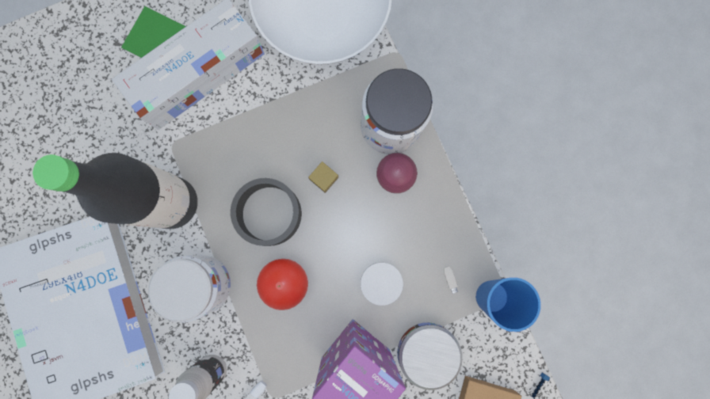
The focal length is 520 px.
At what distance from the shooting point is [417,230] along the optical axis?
2.426 feet

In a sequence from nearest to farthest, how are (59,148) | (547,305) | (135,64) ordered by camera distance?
(135,64) < (59,148) < (547,305)

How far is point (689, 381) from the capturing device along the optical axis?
5.126 feet

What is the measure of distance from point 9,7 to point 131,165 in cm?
150.2

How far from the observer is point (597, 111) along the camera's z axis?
1636 mm

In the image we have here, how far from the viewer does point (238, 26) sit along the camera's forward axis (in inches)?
27.27

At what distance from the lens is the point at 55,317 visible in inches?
27.02

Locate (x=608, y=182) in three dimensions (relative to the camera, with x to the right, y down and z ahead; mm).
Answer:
(790, -53, 1615)

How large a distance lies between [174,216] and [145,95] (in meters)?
0.17

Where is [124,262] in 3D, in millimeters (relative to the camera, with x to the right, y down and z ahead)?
(-317, 86, 711)

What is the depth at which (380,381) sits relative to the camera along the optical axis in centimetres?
52.2

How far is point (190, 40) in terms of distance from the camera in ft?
2.26

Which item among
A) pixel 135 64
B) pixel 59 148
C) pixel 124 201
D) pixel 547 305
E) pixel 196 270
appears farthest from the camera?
pixel 547 305

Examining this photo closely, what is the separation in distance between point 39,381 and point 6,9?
4.754 ft

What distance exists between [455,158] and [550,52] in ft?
1.51

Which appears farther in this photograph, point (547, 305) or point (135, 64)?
point (547, 305)

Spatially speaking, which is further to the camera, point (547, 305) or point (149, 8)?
point (547, 305)

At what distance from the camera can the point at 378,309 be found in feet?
2.39

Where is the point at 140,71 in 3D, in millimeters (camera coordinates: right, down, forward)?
(-283, -169, 685)

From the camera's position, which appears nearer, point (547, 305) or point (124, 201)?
point (124, 201)

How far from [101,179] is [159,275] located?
17.2cm

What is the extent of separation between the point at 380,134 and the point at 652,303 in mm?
1347

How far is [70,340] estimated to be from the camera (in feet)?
2.24
